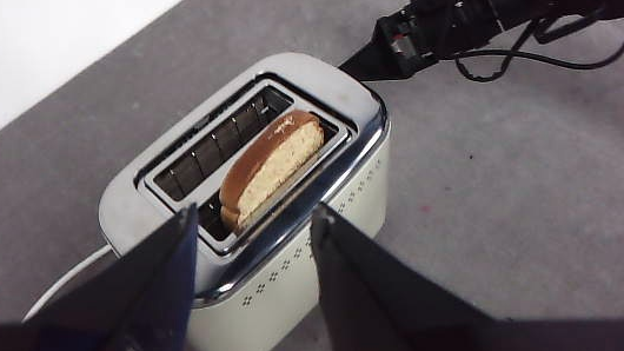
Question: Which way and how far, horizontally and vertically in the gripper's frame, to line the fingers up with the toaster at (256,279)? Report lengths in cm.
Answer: It's 0.1 centimeters to the left and 18.4 centimeters down in the gripper's frame.

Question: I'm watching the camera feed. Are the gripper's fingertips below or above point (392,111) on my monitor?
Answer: In the image, the gripper's fingertips are below point (392,111).

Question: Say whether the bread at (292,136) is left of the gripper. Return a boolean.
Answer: False

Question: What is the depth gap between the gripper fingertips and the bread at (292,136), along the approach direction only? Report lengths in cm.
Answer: Roughly 28.6 centimeters.

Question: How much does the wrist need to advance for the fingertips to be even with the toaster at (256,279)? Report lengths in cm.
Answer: 22.3 centimeters along the approach axis.

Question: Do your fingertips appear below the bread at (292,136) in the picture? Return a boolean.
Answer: True.

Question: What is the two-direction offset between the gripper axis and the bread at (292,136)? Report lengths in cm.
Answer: The sideways and vertical offset from the gripper's axis to the bread at (292,136) is 2.8 centimeters to the right and 9.5 centimeters down.

